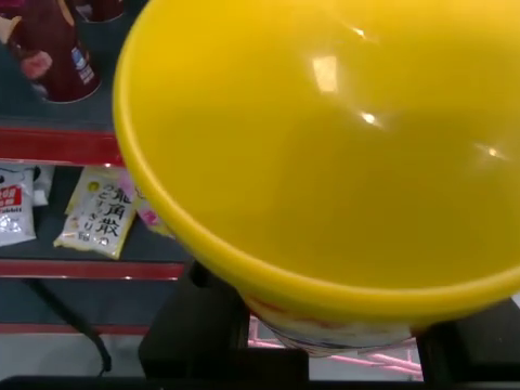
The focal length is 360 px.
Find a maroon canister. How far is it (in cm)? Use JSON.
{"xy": [33, 25], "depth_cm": 29.4}
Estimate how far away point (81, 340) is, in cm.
106.9
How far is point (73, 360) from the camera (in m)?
1.05
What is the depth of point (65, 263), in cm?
70.8
